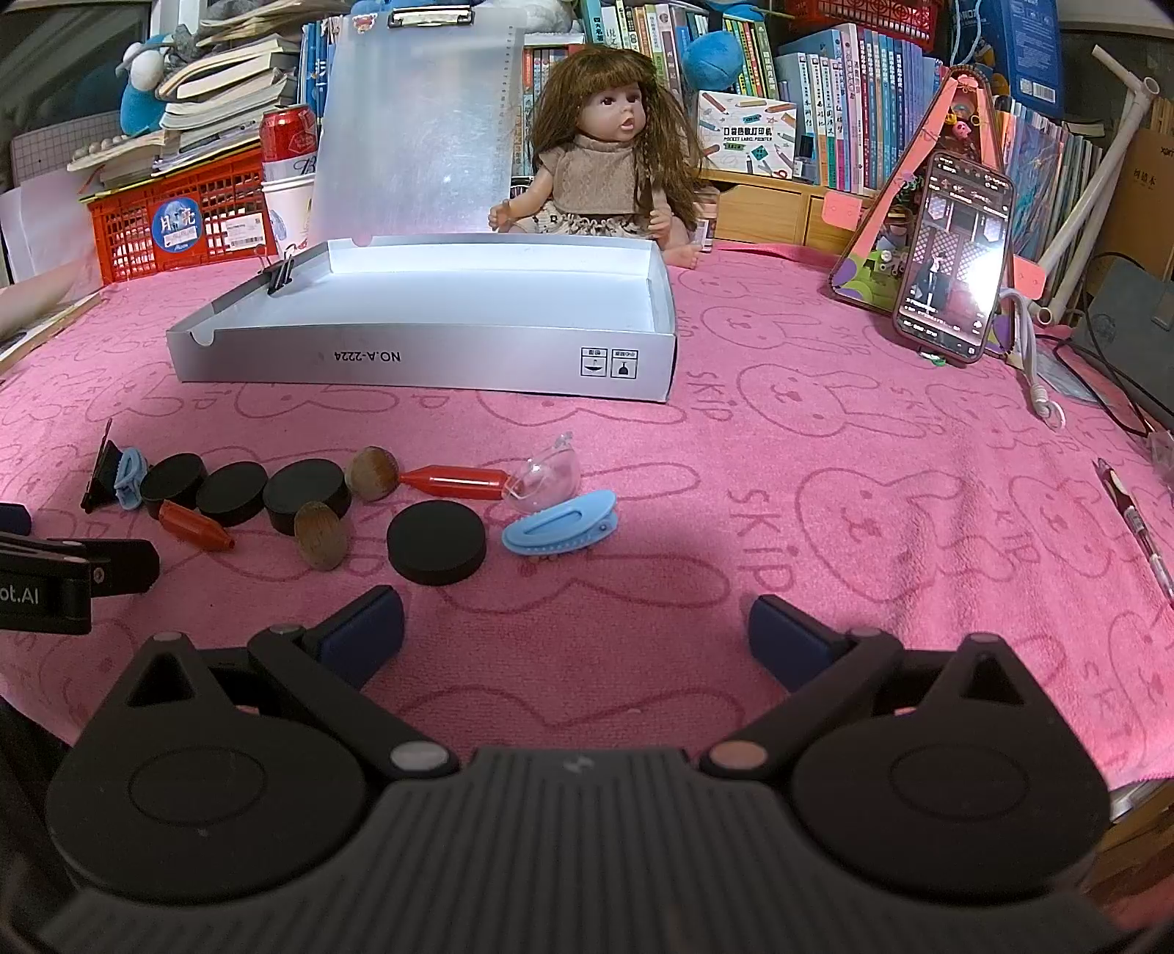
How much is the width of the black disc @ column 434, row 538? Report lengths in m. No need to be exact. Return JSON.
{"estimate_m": 0.03}
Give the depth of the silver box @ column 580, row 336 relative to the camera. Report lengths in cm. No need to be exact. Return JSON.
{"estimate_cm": 24}
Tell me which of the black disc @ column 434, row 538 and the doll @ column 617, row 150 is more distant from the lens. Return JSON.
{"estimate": "doll"}
